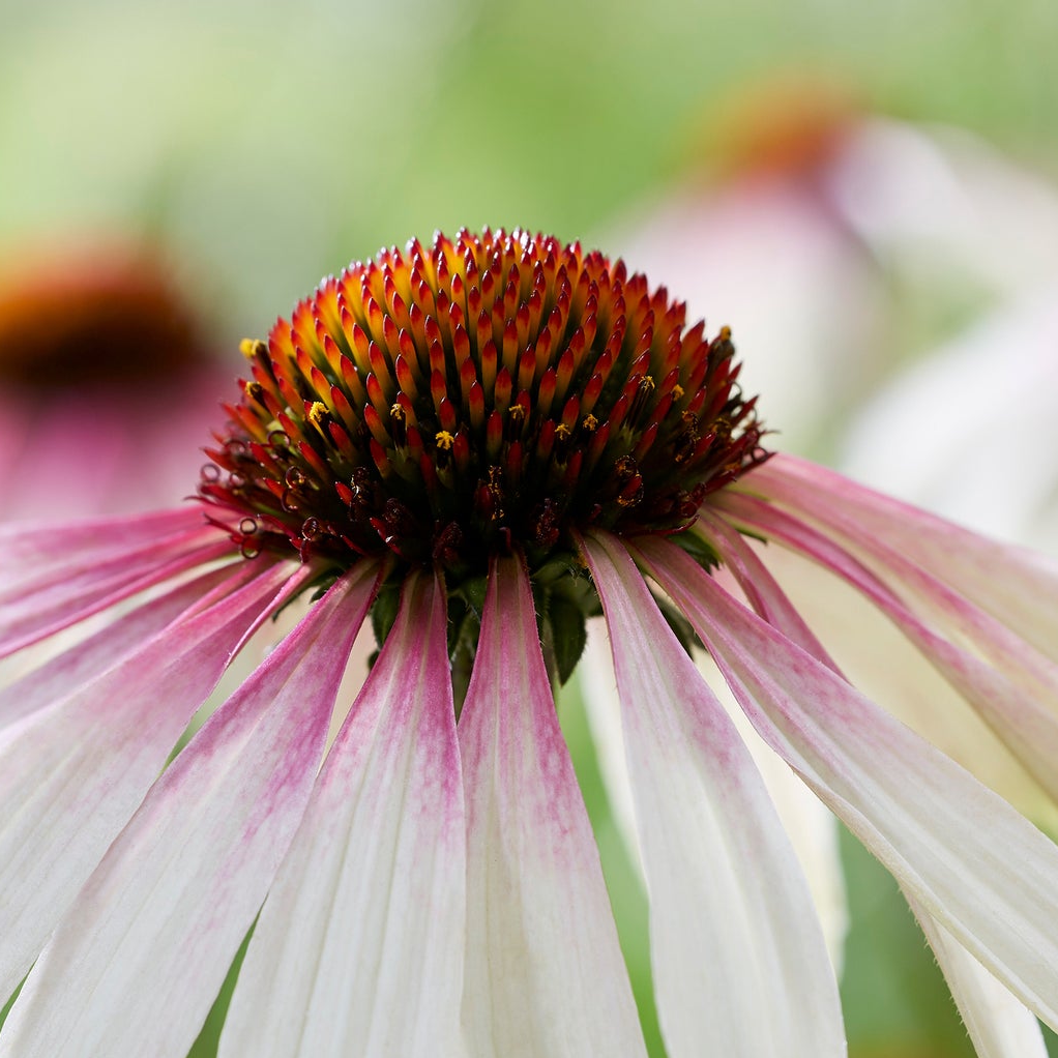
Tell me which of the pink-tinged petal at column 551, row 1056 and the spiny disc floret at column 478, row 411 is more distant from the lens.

spiny disc floret

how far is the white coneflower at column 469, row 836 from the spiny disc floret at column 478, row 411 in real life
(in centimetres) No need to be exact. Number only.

3

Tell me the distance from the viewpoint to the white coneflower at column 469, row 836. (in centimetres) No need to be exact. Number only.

17

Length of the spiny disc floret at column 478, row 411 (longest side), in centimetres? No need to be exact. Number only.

3

